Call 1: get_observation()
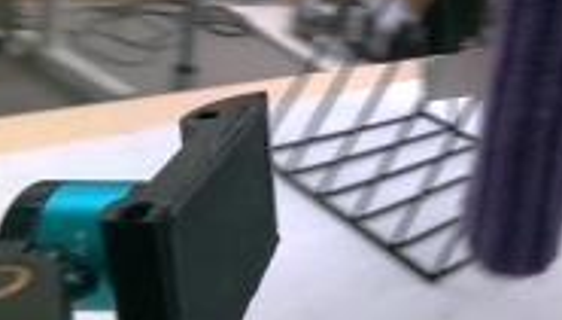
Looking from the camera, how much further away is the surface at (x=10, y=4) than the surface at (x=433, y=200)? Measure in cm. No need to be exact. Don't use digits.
one hundred ninety-six centimetres
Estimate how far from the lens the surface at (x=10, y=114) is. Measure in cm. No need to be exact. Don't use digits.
one hundred eighty-seven centimetres
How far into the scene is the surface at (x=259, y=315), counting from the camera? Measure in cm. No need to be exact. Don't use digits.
thirty-three centimetres
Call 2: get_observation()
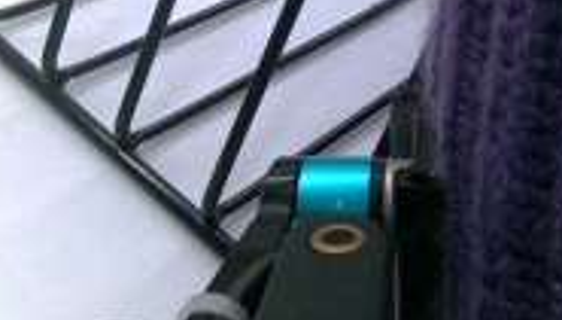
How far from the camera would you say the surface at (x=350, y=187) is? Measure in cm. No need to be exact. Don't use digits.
nine centimetres
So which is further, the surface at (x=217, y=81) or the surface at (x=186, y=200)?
the surface at (x=217, y=81)
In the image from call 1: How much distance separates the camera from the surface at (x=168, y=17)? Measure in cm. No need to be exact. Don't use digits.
two hundred seventy-eight centimetres
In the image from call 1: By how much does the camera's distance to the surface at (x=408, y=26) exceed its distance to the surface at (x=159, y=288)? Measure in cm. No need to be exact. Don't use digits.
two hundred forty centimetres
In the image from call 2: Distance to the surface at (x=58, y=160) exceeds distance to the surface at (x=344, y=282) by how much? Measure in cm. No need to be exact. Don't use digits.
eleven centimetres
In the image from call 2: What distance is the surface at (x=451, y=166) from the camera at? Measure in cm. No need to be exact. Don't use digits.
eight centimetres
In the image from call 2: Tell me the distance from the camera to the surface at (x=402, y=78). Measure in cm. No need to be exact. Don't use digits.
twenty centimetres
